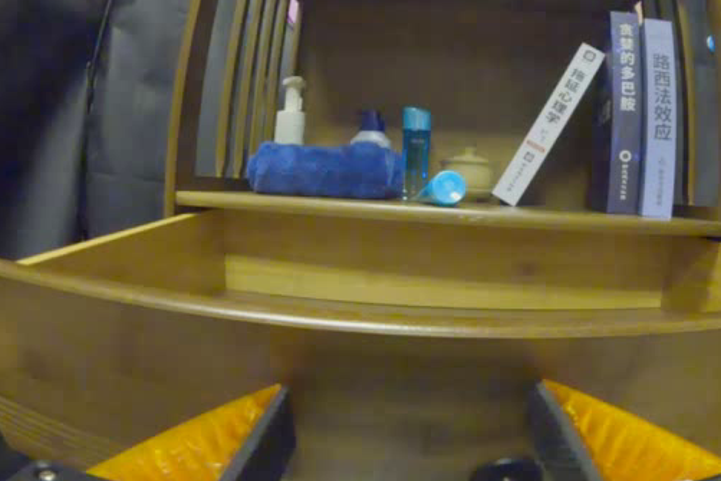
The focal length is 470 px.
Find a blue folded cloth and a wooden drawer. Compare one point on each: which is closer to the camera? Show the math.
Blue folded cloth: at (325, 170), depth ~ 48.1 cm
Wooden drawer: at (135, 353), depth ~ 13.9 cm
Comparison: 13.9 < 48.1
Answer: wooden drawer
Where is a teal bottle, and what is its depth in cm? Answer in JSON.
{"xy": [417, 150], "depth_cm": 64.8}
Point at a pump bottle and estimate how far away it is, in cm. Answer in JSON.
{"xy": [290, 108], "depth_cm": 64.4}
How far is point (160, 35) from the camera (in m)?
0.688
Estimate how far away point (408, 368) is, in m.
0.140
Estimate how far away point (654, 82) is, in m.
0.450
